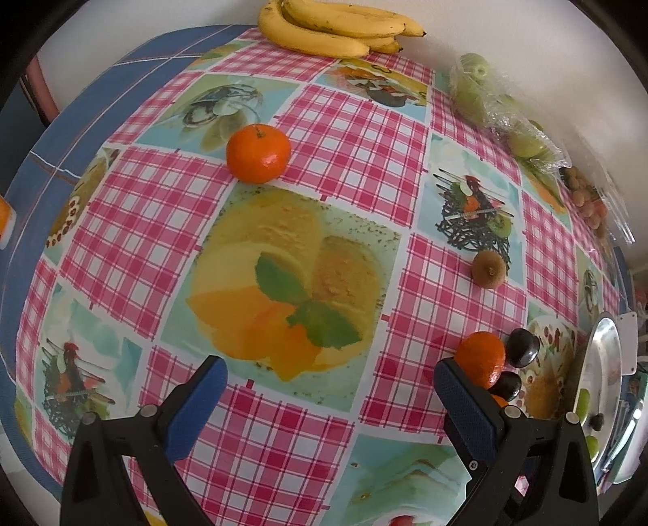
Not the pixel distance, the real one: how far is the spot at (307,296) from the spot at (186,369)? -> 7.8 cm
How far is the spot at (409,444) from where the picture was taken? -> 12.0 cm
Figure out whether the spot at (335,201) or the spot at (225,383) is nearer the camera. -> the spot at (225,383)
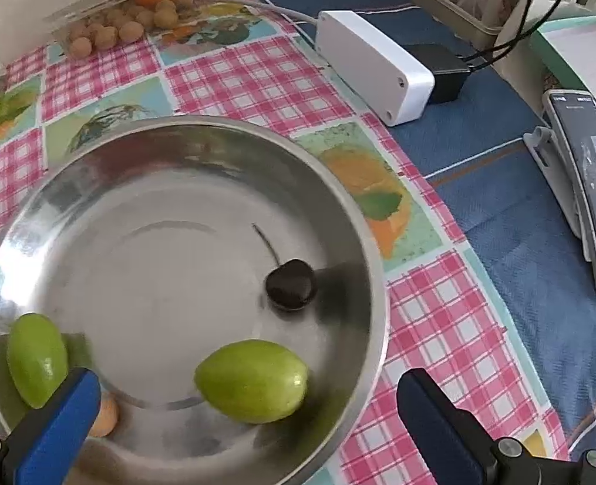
Not the pixel distance, the real one: how far is the spot at (178,17) from the spot at (540,172)? -> 37.9 cm
How far is the spot at (516,154) from where the picture was taken? -> 26.0 cm
Figure out whether the spot at (151,262) or the spot at (178,17) is nearer the camera. -> the spot at (151,262)
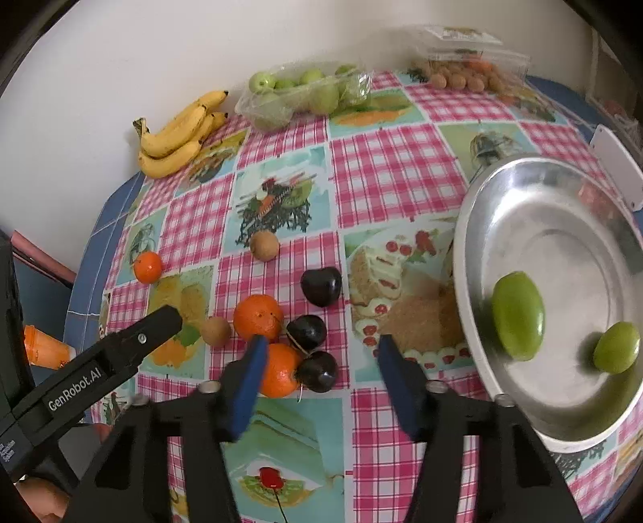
Not the pixel distance, the real one: how far is the spot at (280,340) from the spot at (275,325)? -> 1.8 cm
How far is the spot at (334,356) from where the picture was taken? -> 16.2 cm
Figure out whether the spot at (280,340) or the spot at (184,331) is nearer the camera. -> the spot at (280,340)
